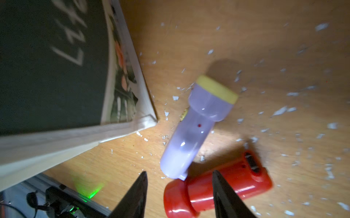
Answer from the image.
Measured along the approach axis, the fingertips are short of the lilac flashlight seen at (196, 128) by 1.6 inches.
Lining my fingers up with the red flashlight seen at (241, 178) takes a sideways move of 2.4 inches right.
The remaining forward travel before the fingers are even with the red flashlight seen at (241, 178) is 0.8 inches.
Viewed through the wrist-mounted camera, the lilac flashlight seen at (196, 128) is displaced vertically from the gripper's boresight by 0.6 inches up.
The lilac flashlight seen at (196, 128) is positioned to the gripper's right.
